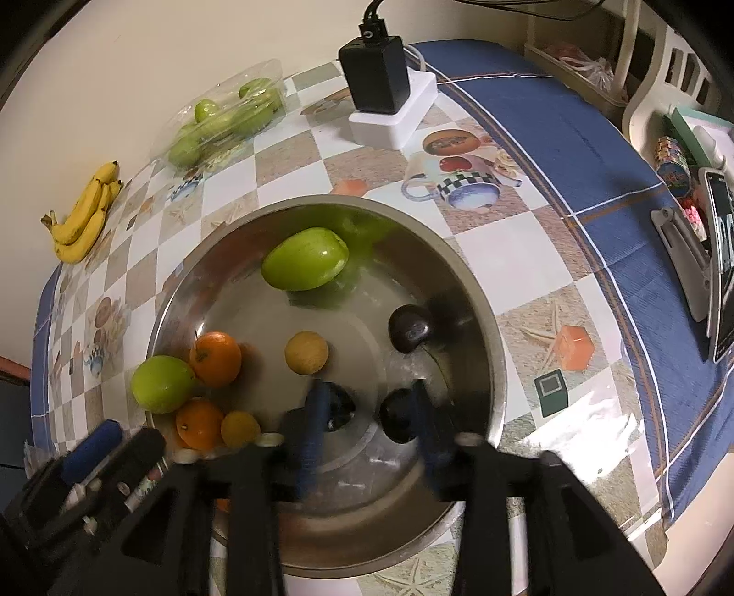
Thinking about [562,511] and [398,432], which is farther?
[398,432]

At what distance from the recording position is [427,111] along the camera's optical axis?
0.222 meters

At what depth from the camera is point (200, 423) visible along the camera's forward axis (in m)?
0.147

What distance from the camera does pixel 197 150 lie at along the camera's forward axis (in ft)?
0.829

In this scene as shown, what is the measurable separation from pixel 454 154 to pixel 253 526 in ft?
0.844

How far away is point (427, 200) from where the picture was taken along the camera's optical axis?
19.0cm

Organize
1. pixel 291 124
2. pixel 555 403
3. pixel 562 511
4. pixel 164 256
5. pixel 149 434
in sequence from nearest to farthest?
pixel 562 511, pixel 149 434, pixel 555 403, pixel 164 256, pixel 291 124

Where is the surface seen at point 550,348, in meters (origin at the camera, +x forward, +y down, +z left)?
(0.143, 0.020, -0.112)

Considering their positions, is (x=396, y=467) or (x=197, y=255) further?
(x=197, y=255)

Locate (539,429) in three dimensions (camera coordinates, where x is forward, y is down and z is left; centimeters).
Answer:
(13.1, 6.7, -10.1)

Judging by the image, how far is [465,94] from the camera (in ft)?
0.739

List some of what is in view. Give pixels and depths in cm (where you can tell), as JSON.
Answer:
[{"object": "black charger", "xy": [380, 82], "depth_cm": 15.8}, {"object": "phone stand", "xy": [688, 261]}, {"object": "steel bowl", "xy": [320, 199], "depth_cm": 16.8}]

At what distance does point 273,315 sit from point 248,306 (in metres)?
0.023

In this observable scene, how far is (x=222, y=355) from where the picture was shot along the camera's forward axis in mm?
158

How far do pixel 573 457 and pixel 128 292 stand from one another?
428 millimetres

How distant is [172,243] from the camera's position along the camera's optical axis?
0.236 meters

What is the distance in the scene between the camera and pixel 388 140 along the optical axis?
20.4 centimetres

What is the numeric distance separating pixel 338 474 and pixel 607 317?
0.203 metres
